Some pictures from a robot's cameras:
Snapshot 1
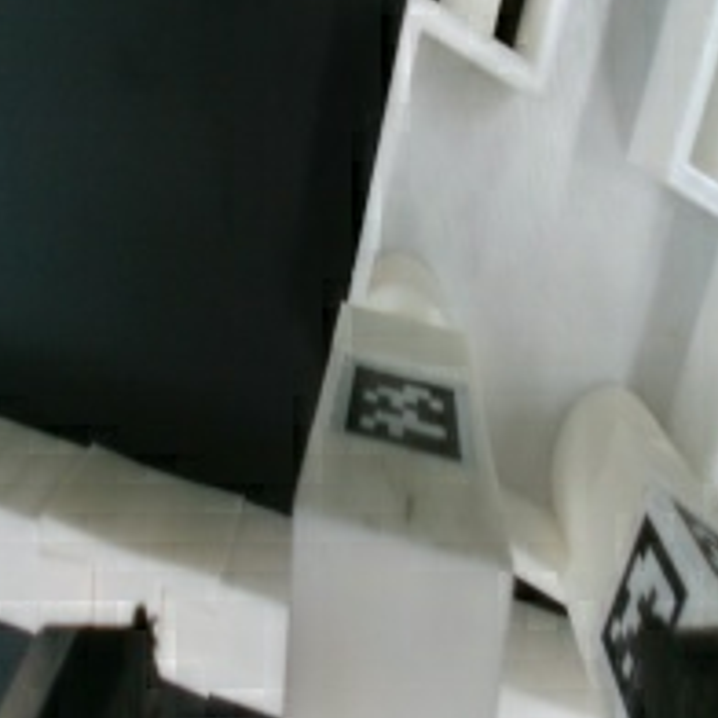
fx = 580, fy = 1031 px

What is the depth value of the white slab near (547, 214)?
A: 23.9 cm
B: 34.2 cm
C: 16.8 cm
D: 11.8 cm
C
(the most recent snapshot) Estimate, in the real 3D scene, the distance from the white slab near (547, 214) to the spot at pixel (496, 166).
1.7 cm.
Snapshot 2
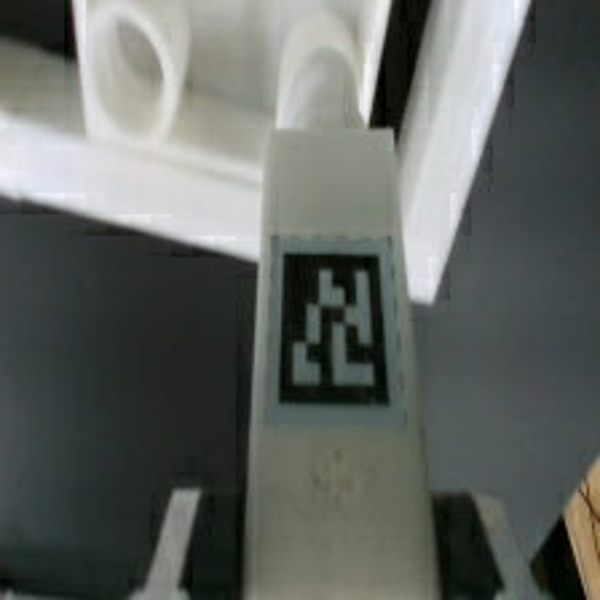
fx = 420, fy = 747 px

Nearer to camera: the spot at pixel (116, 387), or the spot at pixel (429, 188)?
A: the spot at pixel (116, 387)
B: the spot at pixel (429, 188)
B
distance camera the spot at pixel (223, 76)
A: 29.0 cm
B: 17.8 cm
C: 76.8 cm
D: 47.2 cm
B
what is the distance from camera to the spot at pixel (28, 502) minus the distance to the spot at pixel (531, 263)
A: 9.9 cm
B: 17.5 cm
A
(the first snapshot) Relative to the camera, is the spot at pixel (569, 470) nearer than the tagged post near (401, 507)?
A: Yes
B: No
B
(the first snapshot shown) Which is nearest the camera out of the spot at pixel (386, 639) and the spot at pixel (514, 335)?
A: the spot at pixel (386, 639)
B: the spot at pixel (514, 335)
A
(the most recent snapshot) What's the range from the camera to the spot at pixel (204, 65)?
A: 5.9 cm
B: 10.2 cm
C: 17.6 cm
C
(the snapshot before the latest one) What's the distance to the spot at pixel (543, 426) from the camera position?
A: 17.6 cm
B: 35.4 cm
A
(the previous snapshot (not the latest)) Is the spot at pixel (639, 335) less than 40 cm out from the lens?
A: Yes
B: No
A
